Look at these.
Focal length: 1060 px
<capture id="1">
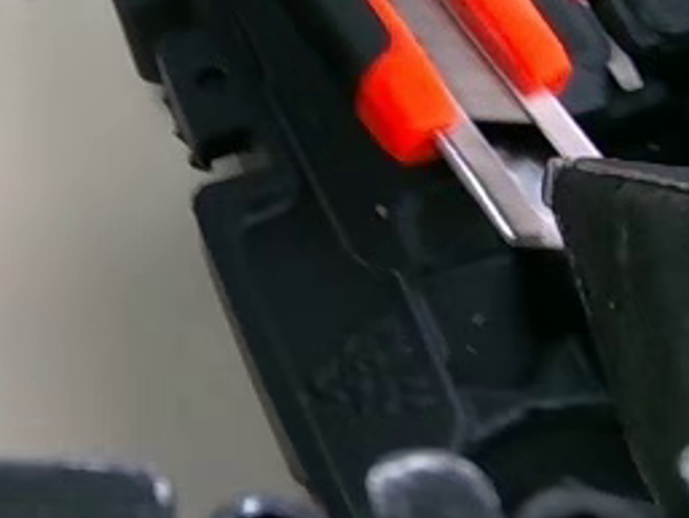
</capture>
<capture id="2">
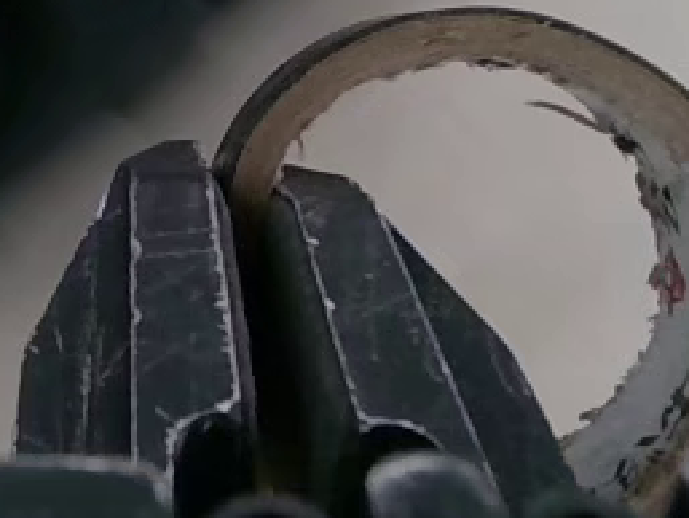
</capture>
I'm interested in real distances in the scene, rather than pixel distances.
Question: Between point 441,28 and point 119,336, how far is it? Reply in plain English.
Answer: Measured in 3D, the distance from point 119,336 to point 441,28 is 5.0cm.

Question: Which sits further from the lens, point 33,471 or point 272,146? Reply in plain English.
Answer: Between point 272,146 and point 33,471, the object deeper in the scene is point 272,146.

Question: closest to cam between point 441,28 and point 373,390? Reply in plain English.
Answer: Of point 373,390 and point 441,28, the one nearer the lens is point 373,390.

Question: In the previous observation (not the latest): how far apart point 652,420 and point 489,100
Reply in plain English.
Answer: The direct distance between point 652,420 and point 489,100 works out to 6.9cm.

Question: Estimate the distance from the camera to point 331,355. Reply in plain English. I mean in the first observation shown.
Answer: The depth of point 331,355 is 14.4cm.

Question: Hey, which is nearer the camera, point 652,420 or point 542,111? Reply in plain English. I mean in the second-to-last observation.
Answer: In the comparison between point 652,420 and point 542,111, the closer to the camera is point 652,420.

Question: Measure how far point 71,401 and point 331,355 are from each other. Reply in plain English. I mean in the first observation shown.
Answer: The vector from point 71,401 to point 331,355 has a length of 4.4cm.

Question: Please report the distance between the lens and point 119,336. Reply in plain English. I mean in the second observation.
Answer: The estimated depth of point 119,336 from the camera is 6.9cm.

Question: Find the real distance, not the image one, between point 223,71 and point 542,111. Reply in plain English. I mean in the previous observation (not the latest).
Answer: A straight line from point 223,71 to point 542,111 would be 4.6cm long.

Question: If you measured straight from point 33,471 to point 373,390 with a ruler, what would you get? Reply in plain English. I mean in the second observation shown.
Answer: The segment joining point 33,471 and point 373,390 has a length of 2.1cm.

